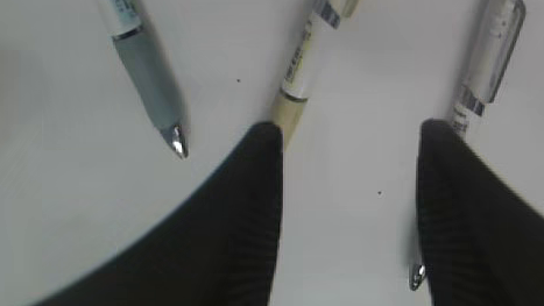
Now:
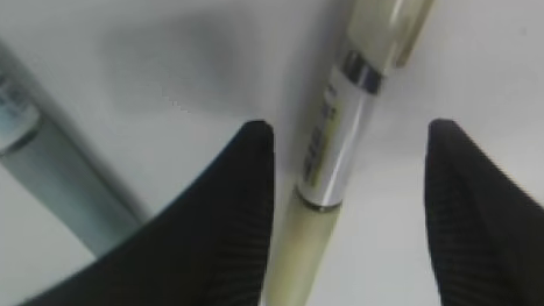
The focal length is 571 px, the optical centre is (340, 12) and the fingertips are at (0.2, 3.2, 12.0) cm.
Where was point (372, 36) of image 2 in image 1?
out of view
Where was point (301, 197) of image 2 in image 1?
[283, 92]
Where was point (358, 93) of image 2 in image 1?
[325, 26]
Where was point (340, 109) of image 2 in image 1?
[313, 34]
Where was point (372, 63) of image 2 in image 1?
[334, 9]
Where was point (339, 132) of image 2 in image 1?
[312, 48]
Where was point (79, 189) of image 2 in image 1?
[153, 72]
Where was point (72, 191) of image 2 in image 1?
[149, 72]
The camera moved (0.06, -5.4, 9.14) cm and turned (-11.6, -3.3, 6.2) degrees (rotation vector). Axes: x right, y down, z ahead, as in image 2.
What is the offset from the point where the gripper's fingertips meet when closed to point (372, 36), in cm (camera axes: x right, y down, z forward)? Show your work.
Match in image 1: out of view, so can't triangulate
Depth ≈ 11.0 cm
Right of the camera = (x − centre x) × depth ÷ focal length = (372 − 340) × 11.0 ÷ 571 = 0.6 cm
Down from the camera = (y − centre y) × depth ÷ focal length = (36 − 12) × 11.0 ÷ 571 = 0.5 cm
From the fingertips = (right, down, depth) − fingertips = (0.6, 0.5, 11.0) − (0.2, 3.2, 12.0) = (0.4, -2.7, -1.0) cm
Is that point where the fingertips would close? no
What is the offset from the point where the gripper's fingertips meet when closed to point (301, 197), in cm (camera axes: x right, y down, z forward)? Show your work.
Match in image 1: (283, 92)
Lens distortion: small
Without the rotation = (283, 92) rotated by (11.6, 3.3, -6.2) degrees = (319, -20)
Parallax in y = -20 − 197 = -217 px
Pixels from centre = -20 − 12 = -32 px
Depth = (focal length × move down − pixels from centre × move ahead) ÷ parallax = (571 × (-5.4) − (-32) × 9.14) ÷ (-217) = (-3083.4 − (-292.48)) ÷ (-217) = -2790.92 ÷ (-217) = 12.9 cm
Right of the camera = (x − centre x) × depth ÷ focal length = (301 − 340) × 12.9 ÷ 571 = -0.9 cm
Down from the camera = (y − centre y) × depth ÷ focal length = (197 − 12) × 12.9 ÷ 571 = 4.2 cm
From the fingertips = (right, down, depth) − fingertips = (-0.9, 4.2, 12.9) − (0.2, 3.2, 12.0) = (-1.1, 1.0, 0.9) cm
Is that point where the fingertips would close? maybe
